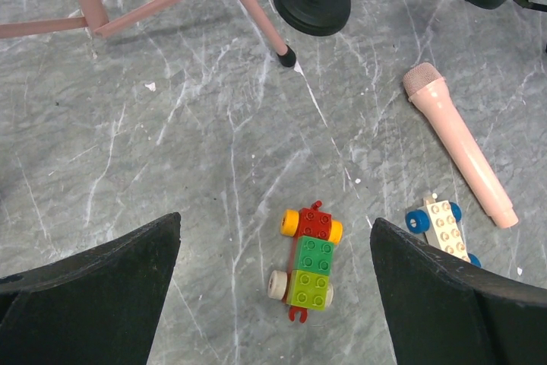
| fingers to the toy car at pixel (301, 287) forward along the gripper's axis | 3.5 cm |
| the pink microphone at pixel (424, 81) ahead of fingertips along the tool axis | 28.0 cm |
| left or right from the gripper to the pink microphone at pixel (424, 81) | right |
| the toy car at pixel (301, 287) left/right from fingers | right by 1.8 cm |
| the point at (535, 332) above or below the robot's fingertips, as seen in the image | below |
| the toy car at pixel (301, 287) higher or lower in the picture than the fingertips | lower |
